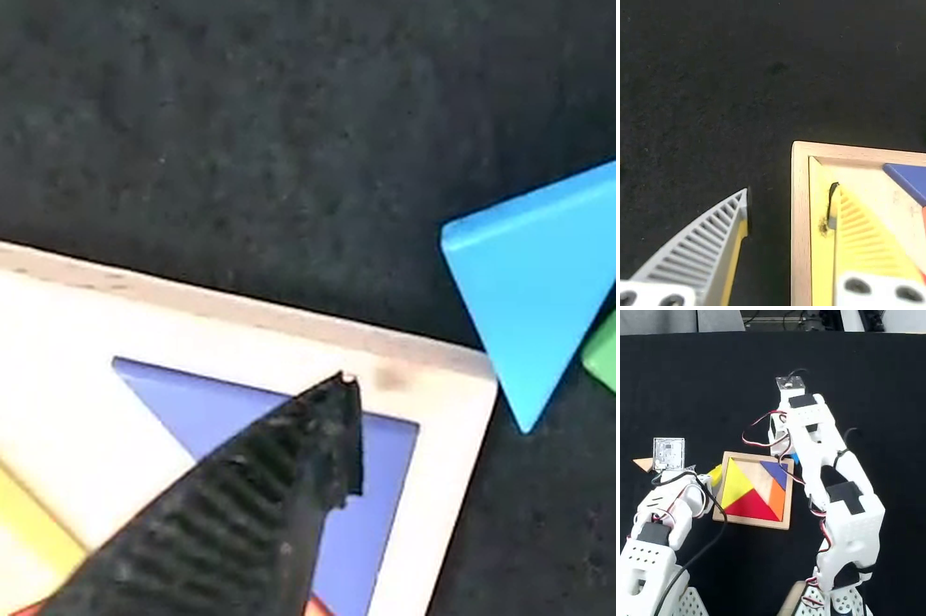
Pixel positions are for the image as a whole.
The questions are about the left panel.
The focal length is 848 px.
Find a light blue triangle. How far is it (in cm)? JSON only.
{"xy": [553, 273], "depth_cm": 12.0}
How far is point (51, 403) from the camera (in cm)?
14.1
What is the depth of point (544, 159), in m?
0.122
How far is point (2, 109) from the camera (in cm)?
12.4
